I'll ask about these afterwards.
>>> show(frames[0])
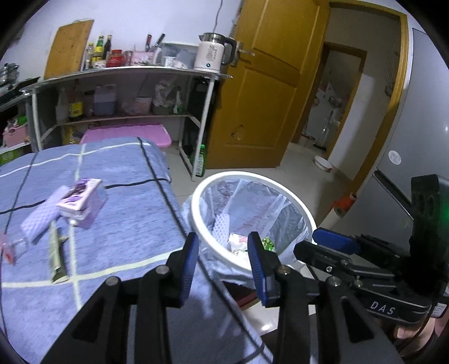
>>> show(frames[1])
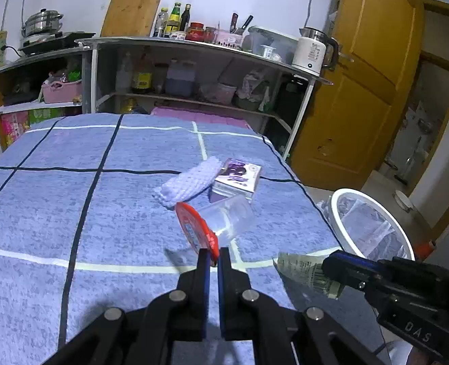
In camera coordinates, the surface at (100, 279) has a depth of 146 mm.
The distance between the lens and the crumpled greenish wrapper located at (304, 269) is 166 mm.
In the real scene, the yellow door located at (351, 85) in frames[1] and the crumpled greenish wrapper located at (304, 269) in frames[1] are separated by 1276 mm, point to point.
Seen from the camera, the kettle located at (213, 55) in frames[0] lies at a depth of 669 mm.
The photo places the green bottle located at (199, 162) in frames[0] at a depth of 1150 mm.
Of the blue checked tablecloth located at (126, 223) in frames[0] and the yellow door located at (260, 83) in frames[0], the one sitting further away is the yellow door.
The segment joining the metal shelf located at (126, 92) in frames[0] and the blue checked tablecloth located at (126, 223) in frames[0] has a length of 1184 mm.
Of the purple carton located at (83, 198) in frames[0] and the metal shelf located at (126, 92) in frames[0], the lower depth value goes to the purple carton.
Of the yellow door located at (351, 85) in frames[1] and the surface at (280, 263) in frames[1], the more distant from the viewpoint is the yellow door located at (351, 85) in frames[1].
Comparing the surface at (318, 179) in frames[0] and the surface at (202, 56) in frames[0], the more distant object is the surface at (318, 179) in frames[0].
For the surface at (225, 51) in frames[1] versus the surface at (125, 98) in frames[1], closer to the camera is the surface at (225, 51) in frames[1].
